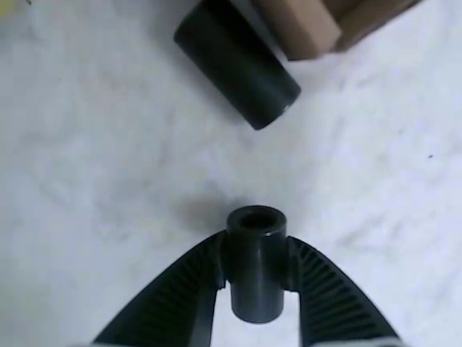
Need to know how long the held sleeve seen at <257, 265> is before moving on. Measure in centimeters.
3.7 centimeters.
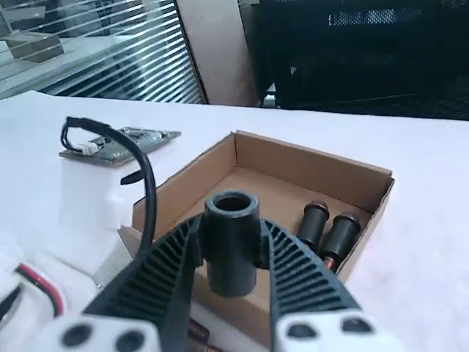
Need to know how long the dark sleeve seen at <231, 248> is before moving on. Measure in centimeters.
4.1 centimeters.
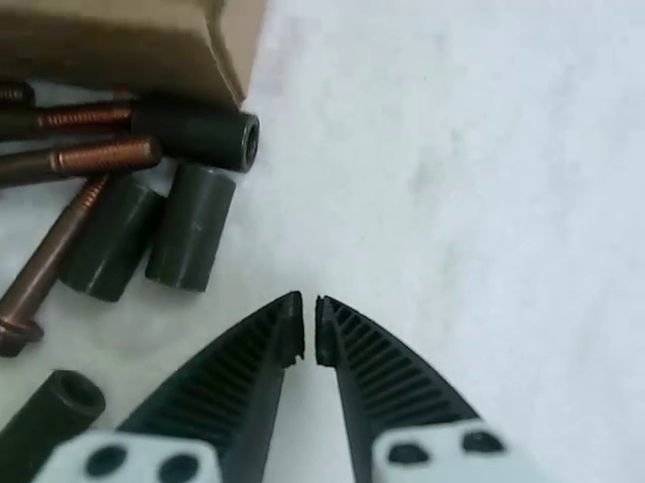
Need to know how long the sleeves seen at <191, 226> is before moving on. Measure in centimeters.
3.5 centimeters.
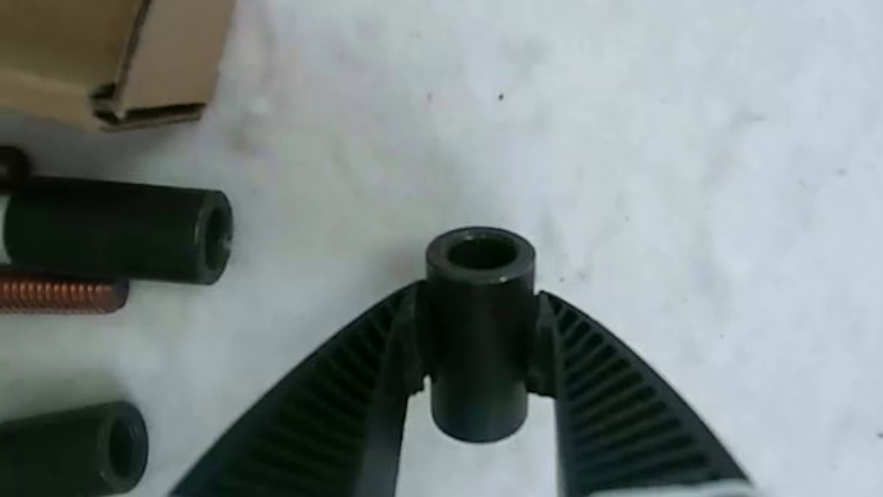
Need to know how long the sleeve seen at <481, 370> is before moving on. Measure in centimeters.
3.9 centimeters.
